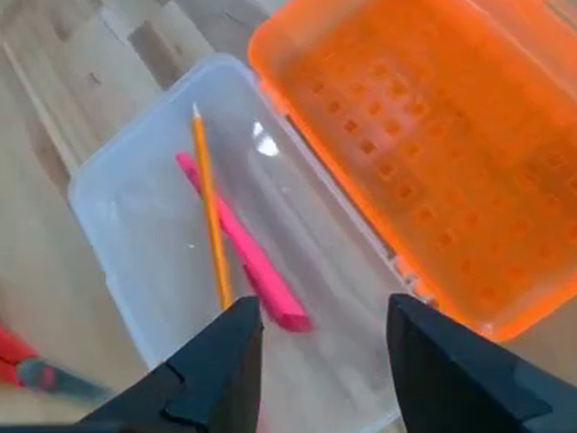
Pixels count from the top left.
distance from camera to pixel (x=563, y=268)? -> About 25.2 centimeters.
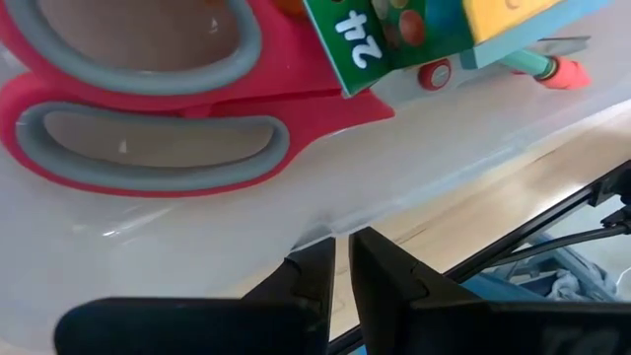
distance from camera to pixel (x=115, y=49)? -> About 8.9 centimeters.
